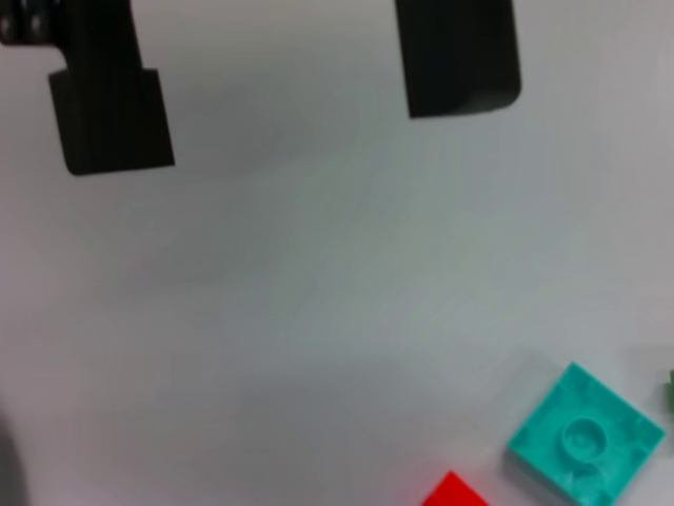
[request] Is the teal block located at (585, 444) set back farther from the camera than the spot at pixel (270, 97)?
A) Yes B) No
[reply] B)
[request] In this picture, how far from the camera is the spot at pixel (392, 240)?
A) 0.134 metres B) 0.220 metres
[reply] B)
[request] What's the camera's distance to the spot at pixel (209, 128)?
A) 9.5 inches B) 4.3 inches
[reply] A)
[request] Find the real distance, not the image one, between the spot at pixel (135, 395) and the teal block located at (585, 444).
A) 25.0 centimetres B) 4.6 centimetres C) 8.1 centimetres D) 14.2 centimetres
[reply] D)
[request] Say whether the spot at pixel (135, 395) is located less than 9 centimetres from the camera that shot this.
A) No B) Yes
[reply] A)
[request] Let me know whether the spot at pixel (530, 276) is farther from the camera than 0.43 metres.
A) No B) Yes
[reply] A)
